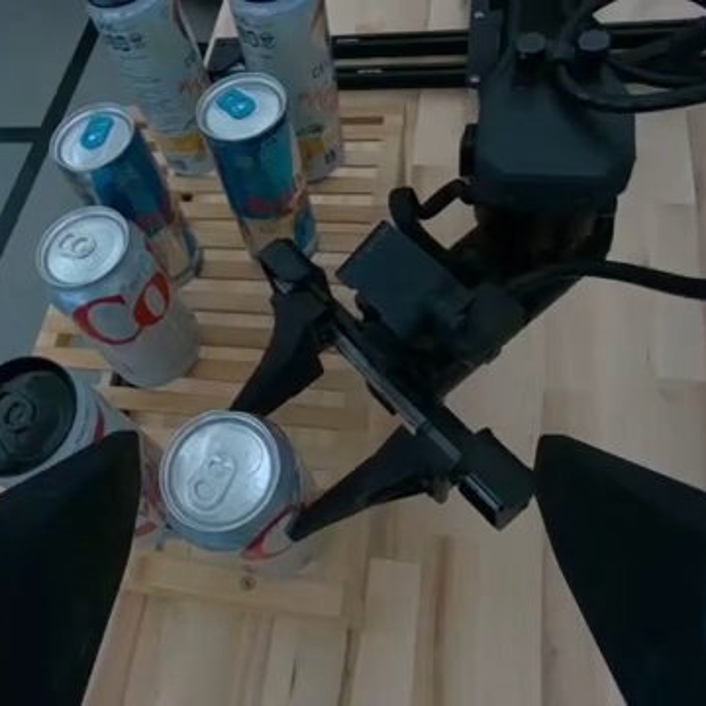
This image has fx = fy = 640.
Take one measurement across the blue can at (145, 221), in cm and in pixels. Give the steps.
True span ≈ 13.5 cm
Edge pixels: (76, 113), (185, 283)
Span in pixels = √((185 − 76)² + (283 − 113)²) = 202 px
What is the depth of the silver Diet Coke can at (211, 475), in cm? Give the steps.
True span ≈ 6.3 cm
Edge pixels: (163, 457), (298, 509)
Span in pixels = √((298 − 163)² + (509 − 457)²) = 145 px
Distance from the camera = focal length × true span / span in pixels = 640 × 6.3 / 145 = 27.8 cm
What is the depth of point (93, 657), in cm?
8.6
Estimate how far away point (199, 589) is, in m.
0.372
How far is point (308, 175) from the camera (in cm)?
48.2
